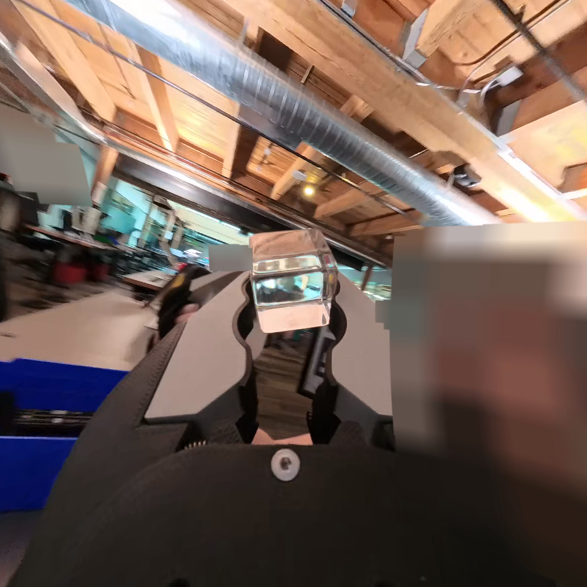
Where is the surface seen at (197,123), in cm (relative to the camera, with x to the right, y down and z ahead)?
(-180.3, -321.6, 464.7)

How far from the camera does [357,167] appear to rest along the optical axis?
268.3 cm

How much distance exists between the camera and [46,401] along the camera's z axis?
44.7cm

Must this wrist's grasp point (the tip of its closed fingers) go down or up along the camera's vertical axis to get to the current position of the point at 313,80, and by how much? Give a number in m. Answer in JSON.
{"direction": "up", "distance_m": 2.442}

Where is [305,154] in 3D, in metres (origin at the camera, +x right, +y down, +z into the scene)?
(0.208, -2.341, 4.141)

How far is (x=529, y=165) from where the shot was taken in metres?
2.89

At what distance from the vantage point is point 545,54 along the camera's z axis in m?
1.55

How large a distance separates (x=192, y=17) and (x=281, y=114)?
0.89m

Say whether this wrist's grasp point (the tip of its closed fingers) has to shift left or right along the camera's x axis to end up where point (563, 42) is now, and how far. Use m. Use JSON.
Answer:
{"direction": "right", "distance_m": 1.976}

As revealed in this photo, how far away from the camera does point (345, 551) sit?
0.131ft

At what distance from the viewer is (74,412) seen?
17.84 inches

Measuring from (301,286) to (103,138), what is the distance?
693.2 cm

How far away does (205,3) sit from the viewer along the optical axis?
2416 mm

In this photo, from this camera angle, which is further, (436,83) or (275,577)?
(436,83)

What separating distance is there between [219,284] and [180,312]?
0.200ft

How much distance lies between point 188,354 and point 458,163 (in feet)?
10.82

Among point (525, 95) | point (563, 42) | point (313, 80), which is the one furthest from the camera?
point (313, 80)

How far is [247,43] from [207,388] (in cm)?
319.0

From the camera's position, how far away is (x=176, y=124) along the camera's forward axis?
497.1cm

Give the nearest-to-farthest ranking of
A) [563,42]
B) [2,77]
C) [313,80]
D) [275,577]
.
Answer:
[275,577], [563,42], [313,80], [2,77]

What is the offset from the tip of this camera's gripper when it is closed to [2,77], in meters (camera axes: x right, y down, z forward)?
(-5.140, -3.793, 4.194)

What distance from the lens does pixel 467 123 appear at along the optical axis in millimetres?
2290

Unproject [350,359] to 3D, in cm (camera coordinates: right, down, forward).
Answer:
(1.8, 2.1, 7.8)

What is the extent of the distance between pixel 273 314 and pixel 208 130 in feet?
19.17

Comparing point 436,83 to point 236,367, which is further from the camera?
point 436,83

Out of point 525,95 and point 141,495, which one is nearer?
point 141,495

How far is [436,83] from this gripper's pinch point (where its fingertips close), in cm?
298.4
